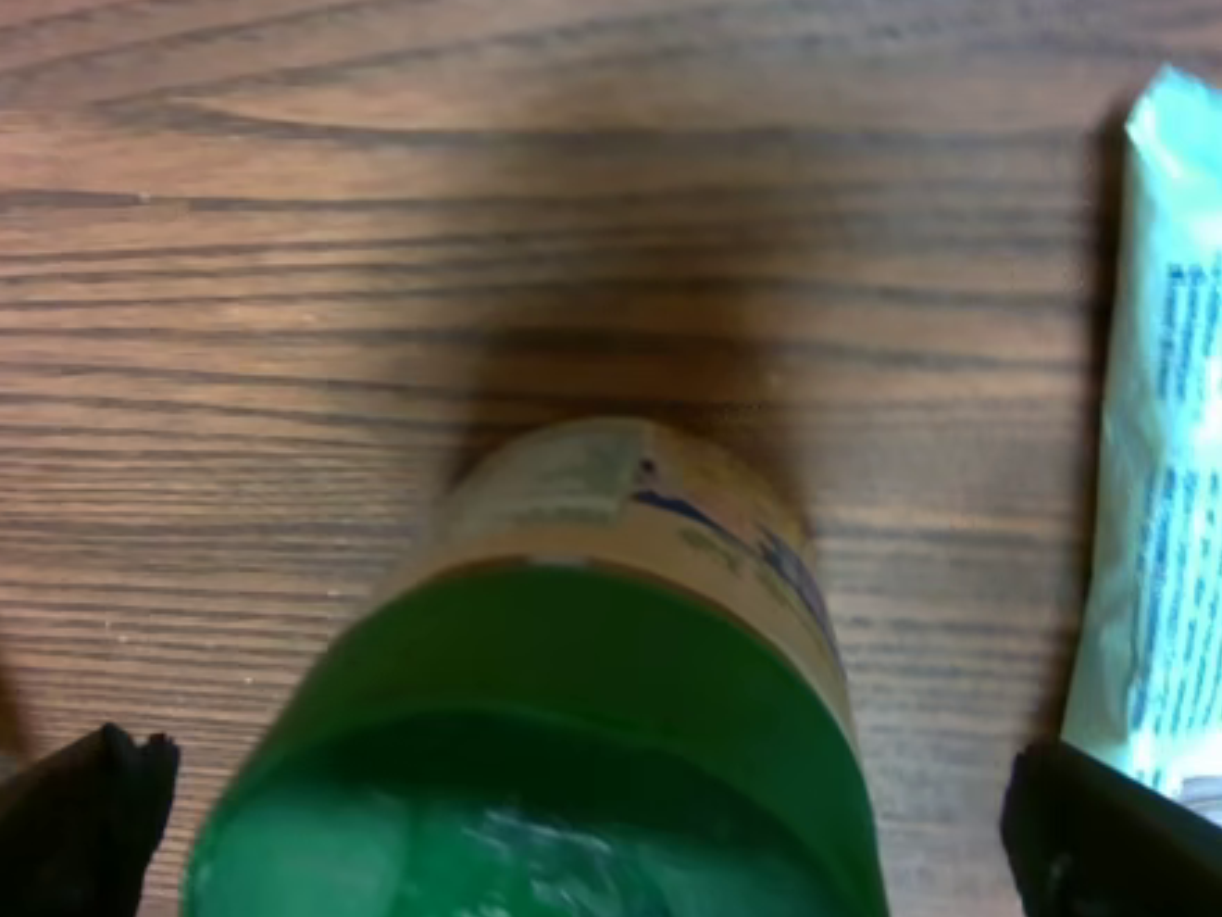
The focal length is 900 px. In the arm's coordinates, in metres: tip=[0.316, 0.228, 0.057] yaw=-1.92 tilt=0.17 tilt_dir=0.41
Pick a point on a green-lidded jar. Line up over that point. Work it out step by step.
Green-lidded jar: at (548, 776)
Going straight down, the gripper lands at: (631, 545)
Error right in the image ≈ 0.000 m
Error up in the image ≈ 0.018 m (measured parallel to the ground, though from here the point appears below the landing spot)
Image right, in the arm's axes = (cos(yaw), sin(yaw)) = (cos(-1.92), sin(-1.92)) = (-0.342, -0.940)
Image up, in the arm's axes = (-sin(yaw), cos(yaw)) = (0.940, -0.342)
Move = error right * image right + error up * image up = 0.000 * (-0.342, -0.940) + 0.018 * (0.940, -0.342) = (0.017, -0.006) m
New position = tip + move = (0.316, 0.228) + (0.017, -0.006) = (0.333, 0.222) m
Distance to move = sqrt(0.017^2 + (-0.006)^2) = 0.018 m
Lined up already (within 0.02 m)? 0.018 < 0.02, so yes
